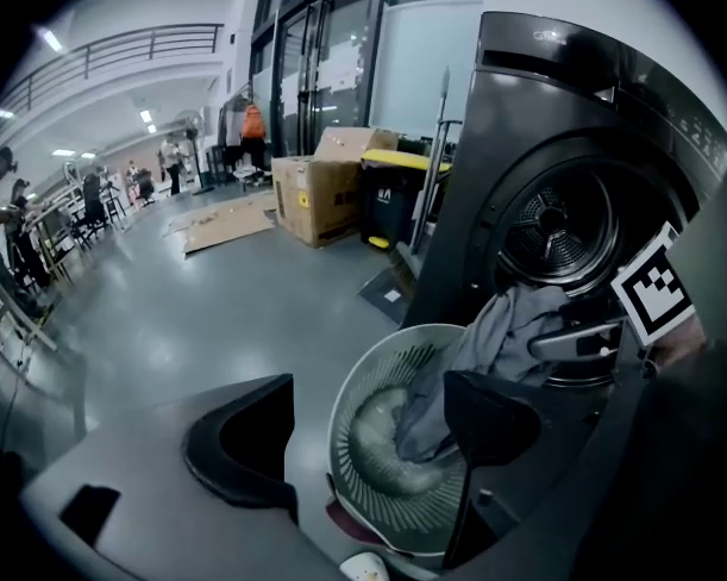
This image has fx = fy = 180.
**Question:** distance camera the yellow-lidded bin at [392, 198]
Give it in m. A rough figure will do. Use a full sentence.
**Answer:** The camera is separated from the yellow-lidded bin at [392, 198] by 0.83m.

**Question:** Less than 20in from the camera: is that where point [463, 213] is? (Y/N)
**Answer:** Y

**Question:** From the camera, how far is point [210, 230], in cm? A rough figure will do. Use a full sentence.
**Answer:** From where the picture was taken, point [210, 230] is about 112cm away.

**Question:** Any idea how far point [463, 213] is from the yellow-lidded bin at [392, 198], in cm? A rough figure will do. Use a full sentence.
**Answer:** Measured point to point, point [463, 213] and the yellow-lidded bin at [392, 198] are 66cm apart.

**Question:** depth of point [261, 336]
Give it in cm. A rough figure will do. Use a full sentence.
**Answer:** In camera coordinates, point [261, 336] has a depth of 58cm.

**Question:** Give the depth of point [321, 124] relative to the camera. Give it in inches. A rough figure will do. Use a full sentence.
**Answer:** The depth of point [321, 124] is 57in.

